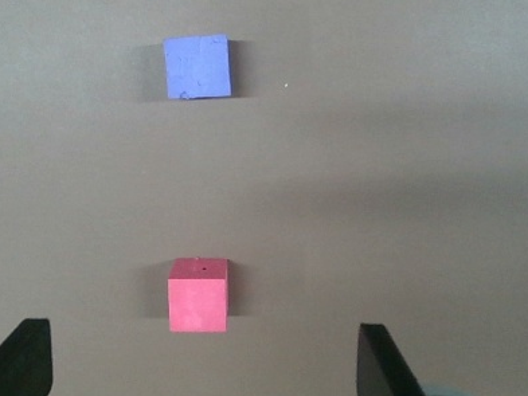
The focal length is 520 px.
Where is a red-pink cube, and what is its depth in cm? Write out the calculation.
Pixel: (196, 278)
Opposite edges: (198, 258), (198, 330)
Size in the image = 330 - 258 = 72 px
Real size ~ 7.8 cm
Distance = focal length * real size / size in the image = 520 * 7.8 / 72 = 56.3 cm
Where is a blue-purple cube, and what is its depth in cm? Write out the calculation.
Pixel: (196, 59)
Opposite edges: (167, 69), (228, 65)
Size in the image = sqrt((228 - 167)**2 + (69 - 65)**2) = 61 px
Real size ~ 6.0 cm
Distance = focal length * real size / size in the image = 520 * 6.0 / 61 = 51.1 cm
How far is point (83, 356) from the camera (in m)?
0.612
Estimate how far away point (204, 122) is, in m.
0.570
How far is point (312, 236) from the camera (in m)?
0.588
